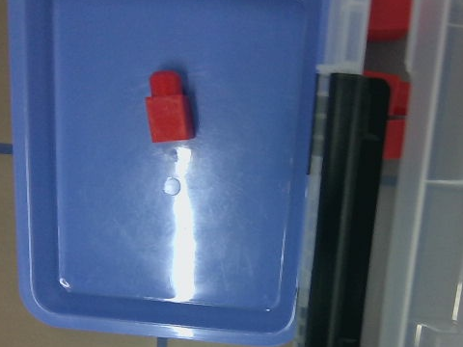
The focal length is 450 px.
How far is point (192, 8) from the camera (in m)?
0.38
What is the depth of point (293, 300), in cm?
42.5
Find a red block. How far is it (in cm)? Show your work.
Location: (168, 108)
Edge pixels: (163, 70), (172, 140)
Span in pixels = √((172 - 163)² + (140 - 70)²) = 71 px
True span ≈ 5.8 cm
Distance = focal length × true span / span in pixels = 450 × 5.8 / 71 = 36.8 cm
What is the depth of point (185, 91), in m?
0.39
